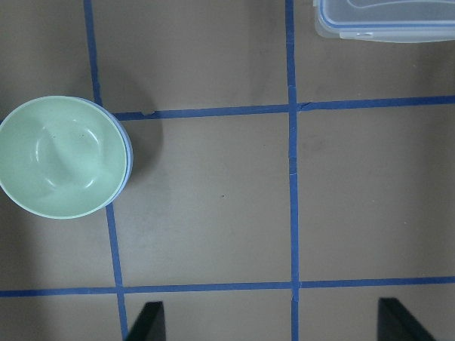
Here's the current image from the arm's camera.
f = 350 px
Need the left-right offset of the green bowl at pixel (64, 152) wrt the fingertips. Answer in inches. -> Left 9.3 inches.
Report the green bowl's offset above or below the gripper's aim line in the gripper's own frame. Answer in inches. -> Up 2.4 inches.
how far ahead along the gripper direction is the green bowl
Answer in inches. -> Roughly 11.2 inches.
